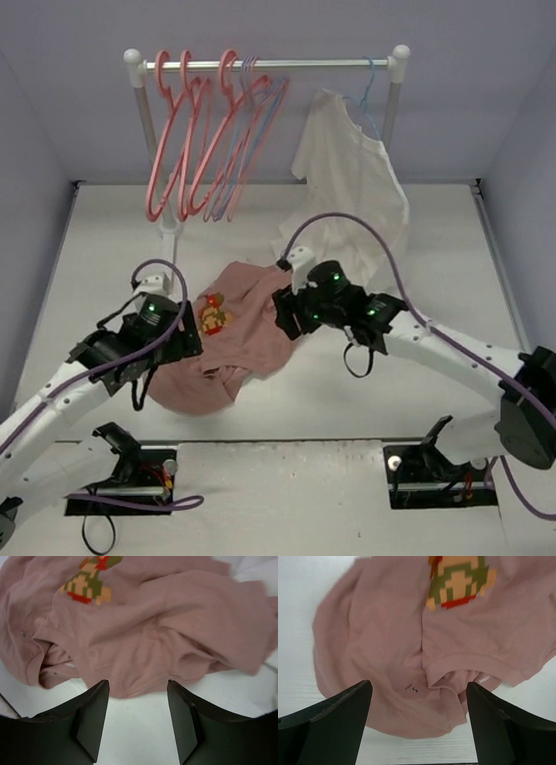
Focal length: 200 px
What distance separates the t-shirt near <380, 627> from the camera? Looks like 20.9 centimeters.
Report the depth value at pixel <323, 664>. Pixel <323, 664> sits about 21.8 centimeters away.
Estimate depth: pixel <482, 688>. The depth is 12.3 centimeters.
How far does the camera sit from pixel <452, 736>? Depth: 28.4 centimeters.
